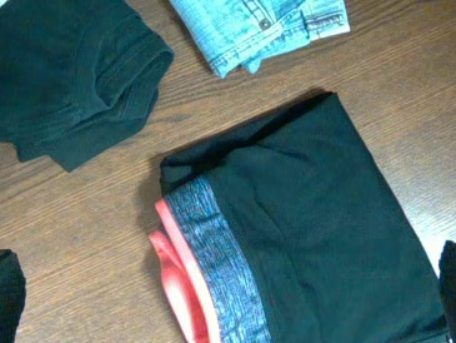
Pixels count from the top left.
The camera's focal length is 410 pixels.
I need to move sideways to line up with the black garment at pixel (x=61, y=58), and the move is 12.9 cm left.
